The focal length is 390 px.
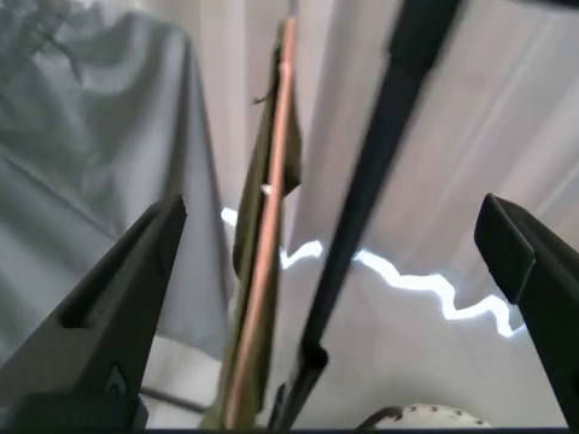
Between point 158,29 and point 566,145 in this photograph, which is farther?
point 566,145

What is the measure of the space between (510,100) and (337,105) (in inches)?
14.71

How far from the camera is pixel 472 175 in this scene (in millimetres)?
945

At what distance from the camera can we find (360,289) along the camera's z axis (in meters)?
1.28

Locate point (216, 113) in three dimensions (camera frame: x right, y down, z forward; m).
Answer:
(-0.208, -0.297, 1.122)

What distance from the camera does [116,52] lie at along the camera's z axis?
1.049 ft

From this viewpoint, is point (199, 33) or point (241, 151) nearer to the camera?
point (199, 33)

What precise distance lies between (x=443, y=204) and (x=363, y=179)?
902mm

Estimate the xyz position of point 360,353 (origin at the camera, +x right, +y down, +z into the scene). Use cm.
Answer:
(21.2, 40.9, 115.9)

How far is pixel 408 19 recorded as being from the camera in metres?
0.15

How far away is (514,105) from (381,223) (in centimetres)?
50.7

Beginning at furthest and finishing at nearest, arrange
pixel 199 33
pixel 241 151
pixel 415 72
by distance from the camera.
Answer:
pixel 241 151
pixel 199 33
pixel 415 72

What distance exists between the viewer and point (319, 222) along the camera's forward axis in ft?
4.21

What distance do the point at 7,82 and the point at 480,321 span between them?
1.36m

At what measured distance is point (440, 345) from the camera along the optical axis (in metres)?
1.21

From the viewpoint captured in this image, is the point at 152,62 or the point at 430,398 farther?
the point at 430,398

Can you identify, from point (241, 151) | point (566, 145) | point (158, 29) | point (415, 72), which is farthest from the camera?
point (241, 151)

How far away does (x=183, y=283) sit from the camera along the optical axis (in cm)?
58.4

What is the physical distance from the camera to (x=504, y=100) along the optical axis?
0.79 metres

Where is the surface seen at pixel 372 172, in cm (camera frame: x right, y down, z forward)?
(4.6, -2.5, 21.8)

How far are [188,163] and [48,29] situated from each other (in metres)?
0.17

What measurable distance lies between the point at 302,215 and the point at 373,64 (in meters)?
0.58

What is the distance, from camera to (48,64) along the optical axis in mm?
304
